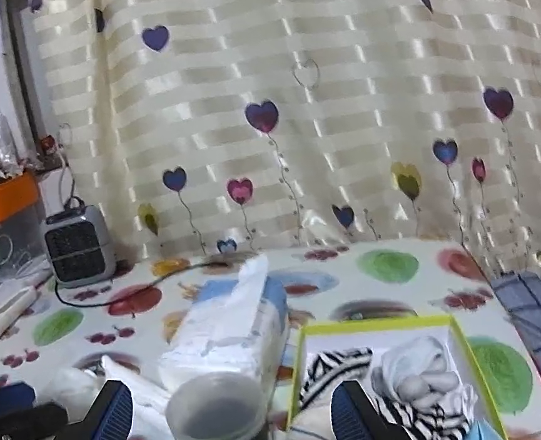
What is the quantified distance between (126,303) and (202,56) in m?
0.454

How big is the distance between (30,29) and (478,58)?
3.292 feet

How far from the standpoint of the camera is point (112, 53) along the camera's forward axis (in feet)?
2.102

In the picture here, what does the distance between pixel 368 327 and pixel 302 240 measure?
42.0cm

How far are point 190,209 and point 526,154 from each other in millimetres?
673

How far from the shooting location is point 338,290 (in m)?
0.478

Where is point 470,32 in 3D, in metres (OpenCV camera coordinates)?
(0.373, -0.363, 0.587)

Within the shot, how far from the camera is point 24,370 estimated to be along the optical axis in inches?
15.00

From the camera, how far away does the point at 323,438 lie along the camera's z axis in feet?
0.639

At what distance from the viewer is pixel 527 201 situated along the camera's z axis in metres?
0.661

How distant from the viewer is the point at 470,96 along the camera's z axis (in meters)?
0.626

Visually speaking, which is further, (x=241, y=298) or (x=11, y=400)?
(x=241, y=298)

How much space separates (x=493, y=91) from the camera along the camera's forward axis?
61.5cm

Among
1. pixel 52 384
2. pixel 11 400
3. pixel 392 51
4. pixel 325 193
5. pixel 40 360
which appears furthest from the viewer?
pixel 325 193

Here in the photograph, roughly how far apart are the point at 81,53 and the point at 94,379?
0.580m

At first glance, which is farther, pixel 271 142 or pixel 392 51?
pixel 271 142

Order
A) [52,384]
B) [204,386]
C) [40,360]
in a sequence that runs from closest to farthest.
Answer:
1. [204,386]
2. [52,384]
3. [40,360]

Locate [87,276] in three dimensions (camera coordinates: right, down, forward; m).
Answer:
(-0.312, 0.090, 0.600)

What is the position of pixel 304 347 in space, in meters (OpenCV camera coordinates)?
(0.033, 0.116, 0.342)

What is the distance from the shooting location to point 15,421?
5.21 inches

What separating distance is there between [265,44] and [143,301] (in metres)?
0.476

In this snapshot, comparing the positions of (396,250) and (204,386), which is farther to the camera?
(396,250)

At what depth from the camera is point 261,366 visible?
0.277 metres
